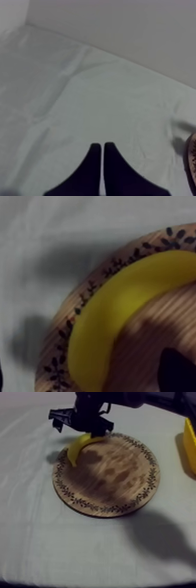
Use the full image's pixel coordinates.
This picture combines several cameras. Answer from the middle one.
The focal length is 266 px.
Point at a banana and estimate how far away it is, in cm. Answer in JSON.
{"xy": [126, 308], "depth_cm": 18.5}
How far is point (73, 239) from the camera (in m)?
0.24
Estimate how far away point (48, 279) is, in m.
0.25
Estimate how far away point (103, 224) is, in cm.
23.7
